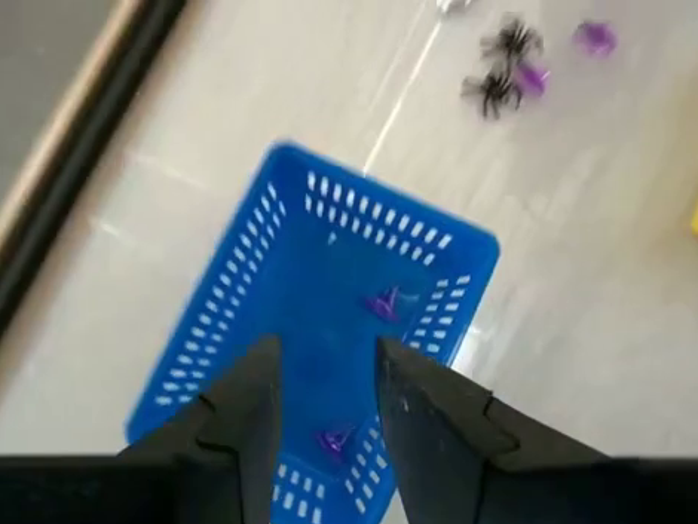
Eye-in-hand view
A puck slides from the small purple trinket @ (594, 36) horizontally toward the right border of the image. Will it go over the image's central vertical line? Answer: no
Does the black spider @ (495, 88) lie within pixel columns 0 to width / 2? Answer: no
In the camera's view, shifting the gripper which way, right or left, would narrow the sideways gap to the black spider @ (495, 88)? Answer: right
